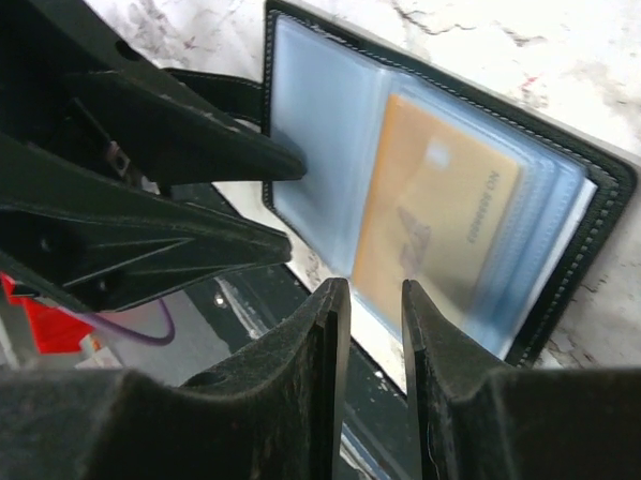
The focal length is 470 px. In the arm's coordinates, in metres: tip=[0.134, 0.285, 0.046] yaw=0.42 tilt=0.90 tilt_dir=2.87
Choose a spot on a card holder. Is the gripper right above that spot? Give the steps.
Card holder: at (446, 199)
Going straight down, the gripper lands at: (423, 265)
Error right in the picture ≈ 0.010 m
Error up in the picture ≈ 0.026 m
Picture right, in the arm's axes = (cos(yaw), sin(yaw)) = (cos(0.42), sin(0.42)) = (0.913, 0.408)
Picture up, in the arm's axes = (-sin(yaw), cos(yaw)) = (-0.408, 0.913)
Move = error right × picture right + error up × picture up = 0.010 × (0.913, 0.408) + 0.026 × (-0.408, 0.913) = (-0.001, 0.028) m
New position = tip + move = (0.134, 0.285) + (-0.001, 0.028) = (0.133, 0.313) m
Length of the move = √((-0.001)² + 0.028²) = 0.028 m
Lined up (within 0.02 m)? 0.028 ≥ 0.02, so no
